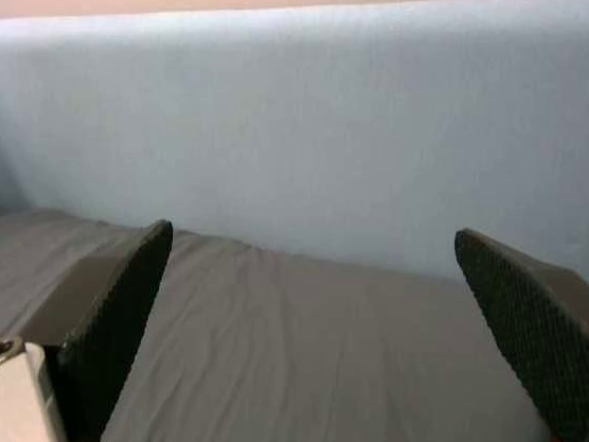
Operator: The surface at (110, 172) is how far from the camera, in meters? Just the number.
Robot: 0.816
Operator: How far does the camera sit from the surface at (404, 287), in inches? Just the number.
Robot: 24.5
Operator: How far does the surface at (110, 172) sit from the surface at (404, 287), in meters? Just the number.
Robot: 0.699
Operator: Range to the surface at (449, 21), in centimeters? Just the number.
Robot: 58.1
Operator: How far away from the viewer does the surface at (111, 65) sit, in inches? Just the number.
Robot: 28.7
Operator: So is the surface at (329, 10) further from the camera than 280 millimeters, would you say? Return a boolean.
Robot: true
